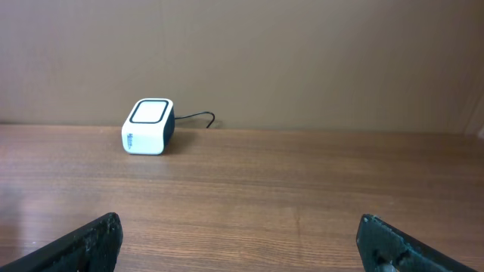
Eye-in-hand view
Which way is the scanner located at [149, 125], left or right of the gripper jaws?

Pretty sure it's left.

find the forward offset of the scanner located at [149, 125] from the fingertips along the gripper's pointing direction
Round it.

About 39 centimetres.

